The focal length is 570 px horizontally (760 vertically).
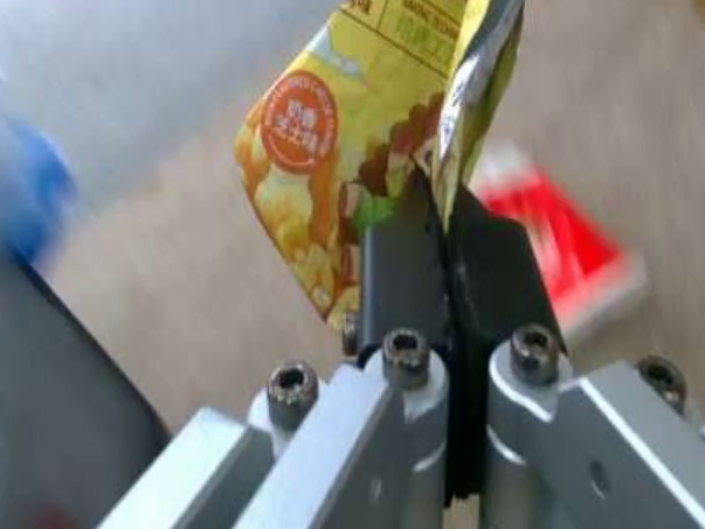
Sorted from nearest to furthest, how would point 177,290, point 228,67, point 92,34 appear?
point 177,290
point 228,67
point 92,34

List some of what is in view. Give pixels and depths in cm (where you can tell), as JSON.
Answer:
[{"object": "red packet", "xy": [557, 237], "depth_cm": 39.0}, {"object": "yellow wrapper", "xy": [405, 68]}]

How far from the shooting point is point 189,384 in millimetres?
503

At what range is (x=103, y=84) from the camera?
109.5 centimetres

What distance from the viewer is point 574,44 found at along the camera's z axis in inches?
24.74

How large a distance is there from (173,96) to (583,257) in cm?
76.0

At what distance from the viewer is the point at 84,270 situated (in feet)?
2.228

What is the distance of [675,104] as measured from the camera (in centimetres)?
50.7

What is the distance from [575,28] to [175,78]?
67.1cm

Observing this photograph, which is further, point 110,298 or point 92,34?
point 92,34

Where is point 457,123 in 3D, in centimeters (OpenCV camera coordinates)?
(2.1, -2.2, 11.4)

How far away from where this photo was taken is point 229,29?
3.481ft

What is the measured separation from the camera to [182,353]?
0.529m

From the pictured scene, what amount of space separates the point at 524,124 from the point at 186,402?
377 mm

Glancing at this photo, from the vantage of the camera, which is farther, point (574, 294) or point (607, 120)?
point (607, 120)

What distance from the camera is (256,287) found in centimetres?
55.2

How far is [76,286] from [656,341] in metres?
0.594

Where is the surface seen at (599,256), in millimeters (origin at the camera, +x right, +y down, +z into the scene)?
(166, -4, 374)
